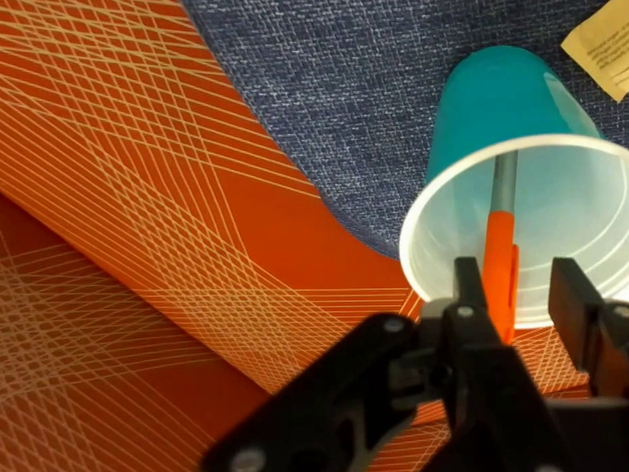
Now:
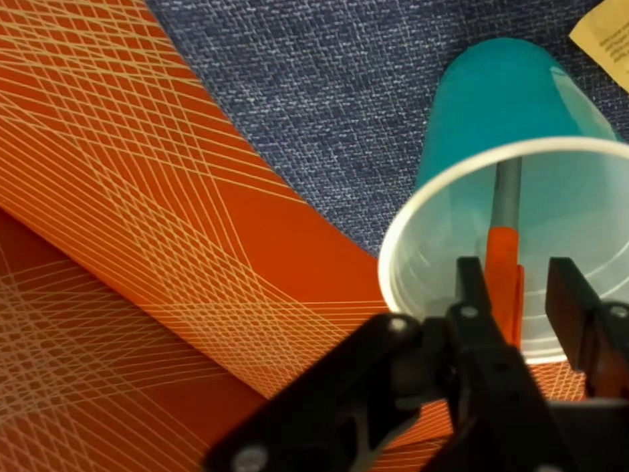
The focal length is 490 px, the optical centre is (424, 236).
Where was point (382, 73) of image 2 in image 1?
[393, 74]
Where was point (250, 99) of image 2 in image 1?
[273, 93]
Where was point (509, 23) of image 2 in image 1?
[509, 32]
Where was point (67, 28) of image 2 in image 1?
[76, 17]
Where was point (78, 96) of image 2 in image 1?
[83, 84]
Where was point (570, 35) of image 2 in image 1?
[561, 44]
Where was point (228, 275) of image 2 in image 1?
[224, 262]
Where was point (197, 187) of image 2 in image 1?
[197, 175]
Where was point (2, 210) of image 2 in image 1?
[1, 194]
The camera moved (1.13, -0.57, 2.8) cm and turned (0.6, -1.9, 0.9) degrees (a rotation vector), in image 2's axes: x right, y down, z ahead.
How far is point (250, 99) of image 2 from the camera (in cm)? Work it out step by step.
In image 1: (273, 93)
Lens distortion: small
Corrected for the turn = (273, 93) rotated by (-0.6, 1.9, -0.9) degrees = (289, 102)
Shift in x = 289 - 250 = 39 px
Pixels from centre = 289 - 424 = -135 px
Depth = (focal length * move right - pixels from centre * move ahead) / shift = (490 * 1.13 - (-135) * 2.8) / 39 = (553.7 - (-378)) / 39 = 931.7 / 39 = 23.9 cm
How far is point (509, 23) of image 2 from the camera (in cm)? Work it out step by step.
In image 1: (509, 32)
Lens distortion: small
Corrected for the turn = (509, 32) rotated by (-0.6, 1.9, -0.9) degrees = (522, 35)
Shift in x = 522 - 509 = 13 px
Pixels from centre = 522 - 424 = 98 px
Depth = (focal length * move right - pixels from centre * move ahead) / shift = (490 * 1.13 - 98 * 2.8) / 13 = (553.7 - 274.4) / 13 = 279.3 / 13 = 21.5 cm
